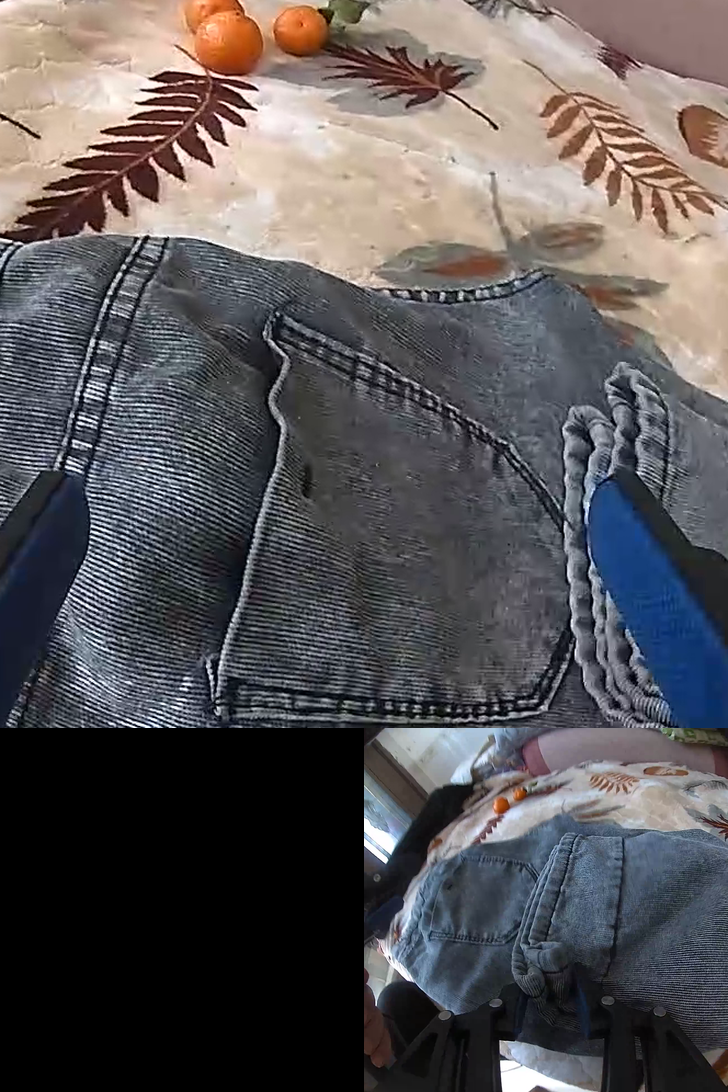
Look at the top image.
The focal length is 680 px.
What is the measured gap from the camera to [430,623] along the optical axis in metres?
0.18

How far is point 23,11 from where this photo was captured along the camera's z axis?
0.976 ft

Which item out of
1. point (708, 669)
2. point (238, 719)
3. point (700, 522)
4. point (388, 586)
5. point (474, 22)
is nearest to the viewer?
point (708, 669)

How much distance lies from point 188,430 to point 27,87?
22.8 centimetres

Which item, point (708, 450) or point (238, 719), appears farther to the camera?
point (708, 450)

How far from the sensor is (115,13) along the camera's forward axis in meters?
0.34

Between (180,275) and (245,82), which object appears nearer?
(180,275)

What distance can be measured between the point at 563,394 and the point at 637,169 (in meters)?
0.23

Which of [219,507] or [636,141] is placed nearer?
[219,507]

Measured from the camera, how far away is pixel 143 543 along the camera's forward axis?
145 millimetres

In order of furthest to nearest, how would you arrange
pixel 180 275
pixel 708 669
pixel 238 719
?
pixel 180 275 > pixel 238 719 > pixel 708 669

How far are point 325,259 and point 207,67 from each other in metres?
0.16

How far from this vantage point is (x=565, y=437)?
241 millimetres

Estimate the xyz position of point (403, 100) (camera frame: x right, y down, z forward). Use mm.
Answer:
(25, -158, 384)

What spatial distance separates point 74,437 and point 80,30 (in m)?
0.28

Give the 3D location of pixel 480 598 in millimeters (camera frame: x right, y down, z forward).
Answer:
(35, 71, 191)

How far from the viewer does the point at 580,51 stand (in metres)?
0.52

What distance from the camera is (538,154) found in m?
0.39

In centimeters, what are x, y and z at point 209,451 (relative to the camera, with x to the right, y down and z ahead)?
(-3.7, 2.2, 16.0)

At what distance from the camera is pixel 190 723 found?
13.4 cm

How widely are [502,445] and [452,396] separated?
0.081 ft

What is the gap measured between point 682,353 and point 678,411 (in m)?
0.08

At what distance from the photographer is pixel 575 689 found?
0.602 ft
